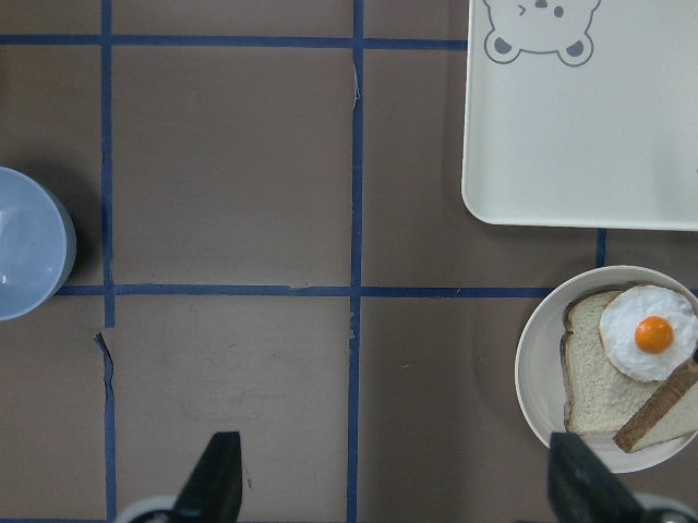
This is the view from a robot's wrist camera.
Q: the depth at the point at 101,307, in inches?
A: 19.4in
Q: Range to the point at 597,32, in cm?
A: 48.3cm
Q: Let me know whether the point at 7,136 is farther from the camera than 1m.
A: Nope
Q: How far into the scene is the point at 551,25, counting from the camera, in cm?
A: 48.3cm
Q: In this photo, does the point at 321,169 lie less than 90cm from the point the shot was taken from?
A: Yep
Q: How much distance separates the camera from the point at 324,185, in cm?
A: 48.9cm
